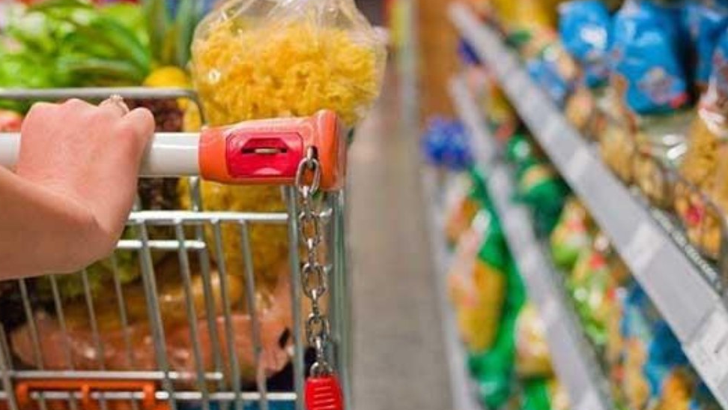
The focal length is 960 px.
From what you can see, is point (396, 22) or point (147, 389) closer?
point (147, 389)

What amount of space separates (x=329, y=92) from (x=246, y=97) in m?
0.07

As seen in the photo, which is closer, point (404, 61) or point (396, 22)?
point (404, 61)

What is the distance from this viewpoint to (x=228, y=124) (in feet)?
2.72

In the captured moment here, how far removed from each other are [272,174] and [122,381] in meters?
0.32

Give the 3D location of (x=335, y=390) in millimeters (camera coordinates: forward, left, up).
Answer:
(731, 21, -141)

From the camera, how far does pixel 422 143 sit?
403 centimetres

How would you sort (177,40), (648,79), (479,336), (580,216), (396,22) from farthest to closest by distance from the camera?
(396,22) > (479,336) > (580,216) > (648,79) > (177,40)

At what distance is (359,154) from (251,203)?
13.7ft

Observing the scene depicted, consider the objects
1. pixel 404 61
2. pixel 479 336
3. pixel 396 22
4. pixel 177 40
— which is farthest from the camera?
pixel 396 22

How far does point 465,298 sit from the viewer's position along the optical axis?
244 centimetres

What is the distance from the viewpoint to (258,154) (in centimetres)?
67

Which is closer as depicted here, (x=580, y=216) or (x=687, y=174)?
(x=687, y=174)

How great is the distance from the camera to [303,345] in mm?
875

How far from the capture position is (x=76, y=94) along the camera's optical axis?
87 cm

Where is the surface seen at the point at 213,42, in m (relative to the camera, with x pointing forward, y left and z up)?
(0.84, 0.13, 0.14)

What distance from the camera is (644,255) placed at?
111 cm

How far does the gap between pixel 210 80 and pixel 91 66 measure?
237 millimetres

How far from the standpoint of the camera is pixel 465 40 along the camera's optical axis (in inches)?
134

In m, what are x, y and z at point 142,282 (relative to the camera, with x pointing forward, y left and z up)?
(0.94, 0.22, -0.08)

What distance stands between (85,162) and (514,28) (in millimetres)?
1788

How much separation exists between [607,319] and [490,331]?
0.84m

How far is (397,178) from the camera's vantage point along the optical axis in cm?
449
